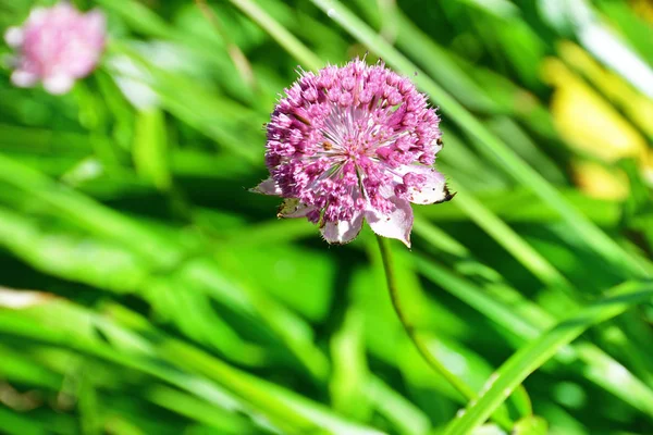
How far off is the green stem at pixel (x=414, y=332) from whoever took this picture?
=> roughly 6.0 inches
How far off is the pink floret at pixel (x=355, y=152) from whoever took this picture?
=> roughly 5.6 inches
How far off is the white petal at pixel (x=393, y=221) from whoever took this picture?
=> roughly 5.5 inches
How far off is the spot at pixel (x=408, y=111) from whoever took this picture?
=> roughly 5.6 inches
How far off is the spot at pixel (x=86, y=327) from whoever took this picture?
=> roughly 8.1 inches
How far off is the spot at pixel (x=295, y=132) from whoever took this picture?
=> roughly 5.5 inches
